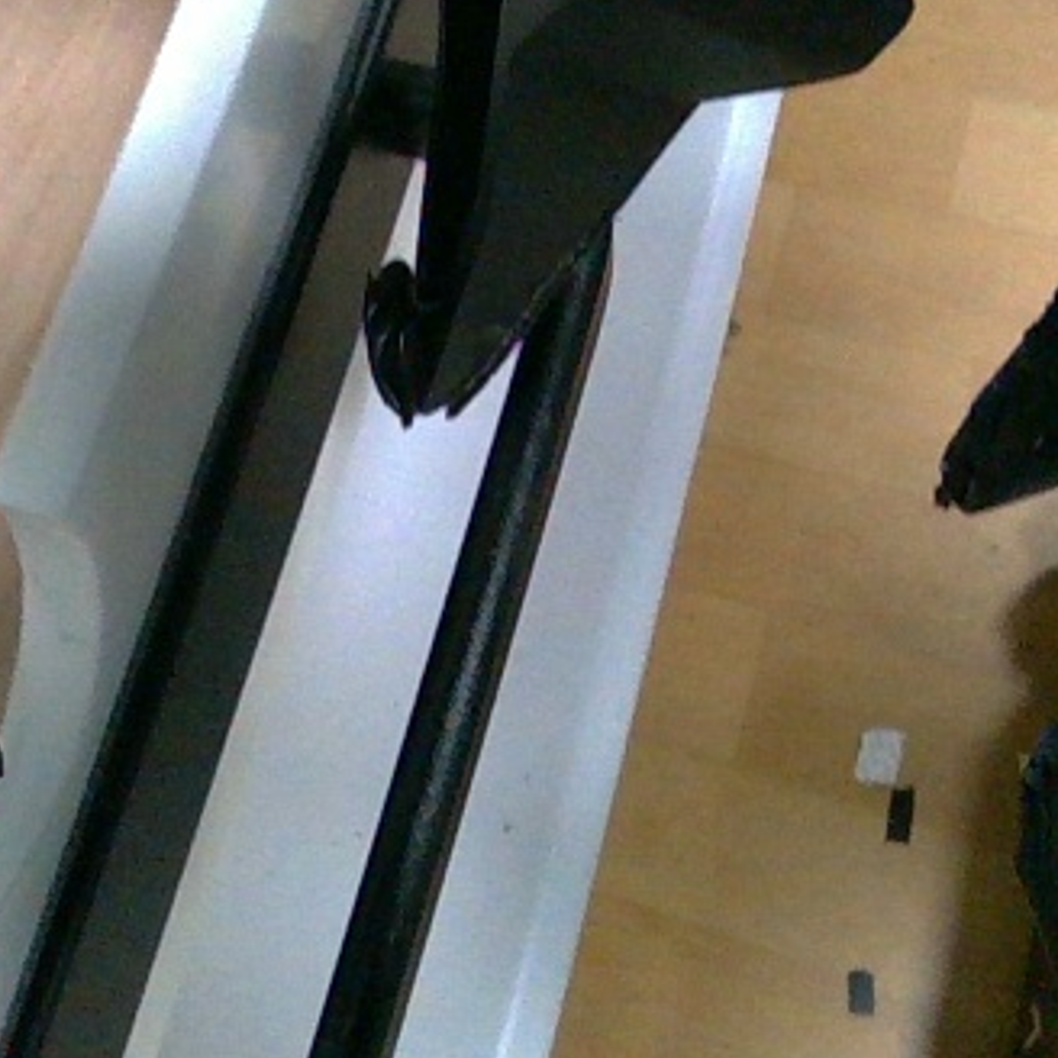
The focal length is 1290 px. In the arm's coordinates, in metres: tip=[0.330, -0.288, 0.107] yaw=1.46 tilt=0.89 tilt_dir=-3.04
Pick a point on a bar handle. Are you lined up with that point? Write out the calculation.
Bar handle: at (449, 711)
Spot straight below the gripper: (521, 745)
Offset right in the picture ≈ -0.007 m
Offset up in the picture ≈ 0.003 m
Picture right, in the arm's axes = (cos(yaw), sin(yaw)) = (cos(1.46), sin(1.46)) = (0.111, 0.994)
Picture up, in the arm's axes = (-sin(yaw), cos(yaw)) = (-0.994, 0.111)
Move = offset right · picture right + offset up · picture up = -0.007 · (0.111, 0.994) + 0.003 · (-0.994, 0.111) = (-0.004, -0.007) m
Goal = tip + move = (0.330, -0.288) + (-0.004, -0.007) = (0.326, -0.295) m
Length of the move = √((-0.004)² + (-0.007)²) = 0.008 m
Lined up (within 0.02 m)? 0.008 < 0.02, so yes
